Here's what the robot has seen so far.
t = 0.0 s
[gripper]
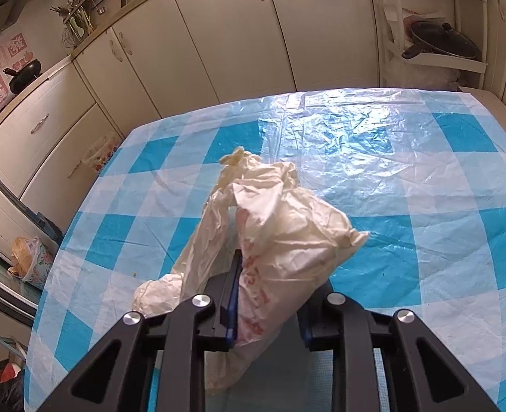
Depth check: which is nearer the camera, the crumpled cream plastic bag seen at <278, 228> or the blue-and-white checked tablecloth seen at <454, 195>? crumpled cream plastic bag
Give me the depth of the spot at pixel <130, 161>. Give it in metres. 0.262
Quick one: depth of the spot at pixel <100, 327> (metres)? 0.133
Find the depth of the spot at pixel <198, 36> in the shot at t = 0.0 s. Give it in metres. 0.743
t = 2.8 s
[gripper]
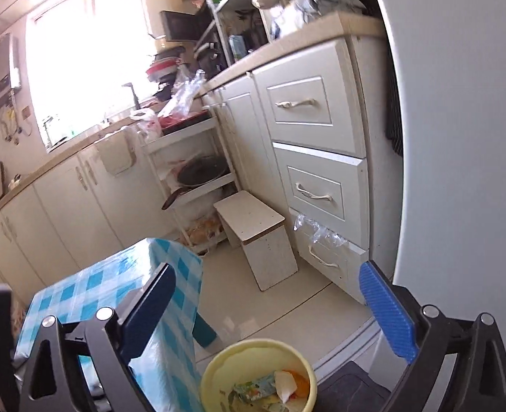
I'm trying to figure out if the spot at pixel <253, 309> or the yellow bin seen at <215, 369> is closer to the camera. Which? yellow bin seen at <215, 369>
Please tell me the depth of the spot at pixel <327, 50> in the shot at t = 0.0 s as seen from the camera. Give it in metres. 0.700
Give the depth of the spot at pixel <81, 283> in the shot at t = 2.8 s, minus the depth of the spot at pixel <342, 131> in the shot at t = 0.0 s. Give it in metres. 0.272
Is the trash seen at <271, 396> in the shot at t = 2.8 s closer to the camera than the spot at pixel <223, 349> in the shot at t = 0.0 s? no
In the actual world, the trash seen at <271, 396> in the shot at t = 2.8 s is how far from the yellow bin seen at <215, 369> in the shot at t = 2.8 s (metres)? 0.154
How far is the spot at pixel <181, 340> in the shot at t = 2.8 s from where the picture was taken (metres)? 0.395
